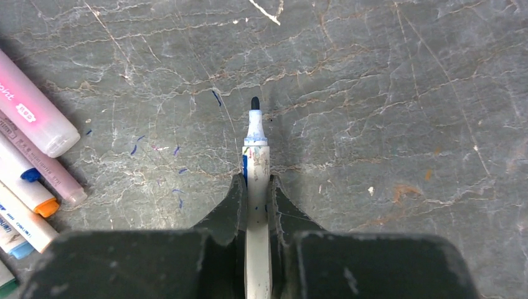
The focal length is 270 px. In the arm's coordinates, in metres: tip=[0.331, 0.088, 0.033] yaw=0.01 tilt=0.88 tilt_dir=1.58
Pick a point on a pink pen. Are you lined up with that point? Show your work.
Pink pen: pixel (26, 106)
Spot straight below the gripper: (260, 176)
Error right in the picture ≈ -0.138 m
Error up in the picture ≈ 0.043 m
Picture right, in the arm's axes = (cos(yaw), sin(yaw)) = (cos(0.01), sin(0.01)) = (1.000, 0.010)
Picture up, in the arm's axes = (-sin(yaw), cos(yaw)) = (-0.010, 1.000)
Move = error right × picture right + error up × picture up = -0.138 × (1.000, 0.010) + 0.043 × (-0.010, 1.000) = (-0.138, 0.042) m
Target = tip + move = (0.331, 0.088) + (-0.138, 0.042) = (0.193, 0.130) m
Length of the move = √((-0.138)² + 0.042²) = 0.144 m
Lined up (within 0.02 m)? 0.144 ≥ 0.02, so no
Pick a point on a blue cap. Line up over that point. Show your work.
Blue cap: pixel (30, 175)
Spot straight below the gripper: (260, 176)
Error right in the picture ≈ -0.143 m
Error up in the picture ≈ 0.001 m
Picture right, in the arm's axes = (cos(yaw), sin(yaw)) = (cos(0.01), sin(0.01)) = (1.000, 0.010)
Picture up, in the arm's axes = (-sin(yaw), cos(yaw)) = (-0.010, 1.000)
Move = error right × picture right + error up × picture up = -0.143 × (1.000, 0.010) + 0.001 × (-0.010, 1.000) = (-0.143, 0.000) m
Target = tip + move = (0.331, 0.088) + (-0.143, 0.000) = (0.188, 0.088) m
Length of the move = √((-0.143)² + 0.000²) = 0.143 m
Lined up before the move (within 0.02 m)? 0.143 ≥ 0.02, so no
